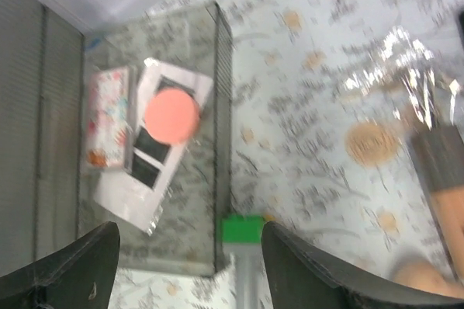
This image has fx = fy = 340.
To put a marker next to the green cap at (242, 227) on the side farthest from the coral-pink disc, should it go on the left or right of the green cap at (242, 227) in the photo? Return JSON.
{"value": "right"}
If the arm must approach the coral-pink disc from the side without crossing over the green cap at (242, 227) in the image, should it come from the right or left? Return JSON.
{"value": "left"}
